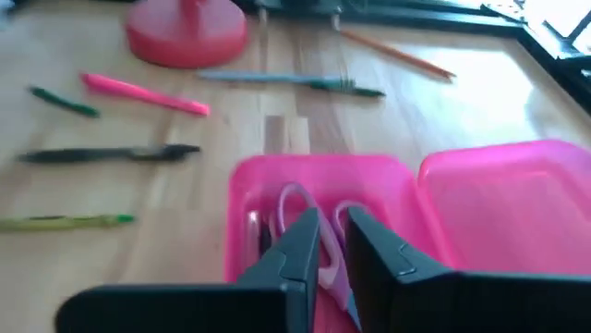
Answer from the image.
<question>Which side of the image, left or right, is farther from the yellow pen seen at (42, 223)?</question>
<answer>right</answer>
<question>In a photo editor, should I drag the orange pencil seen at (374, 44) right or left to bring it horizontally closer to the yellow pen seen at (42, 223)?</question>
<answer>left</answer>
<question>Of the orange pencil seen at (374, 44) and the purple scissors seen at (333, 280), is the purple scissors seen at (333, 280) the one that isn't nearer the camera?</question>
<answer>no</answer>
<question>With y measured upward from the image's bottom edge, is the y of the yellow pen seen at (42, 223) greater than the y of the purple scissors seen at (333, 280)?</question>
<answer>yes</answer>
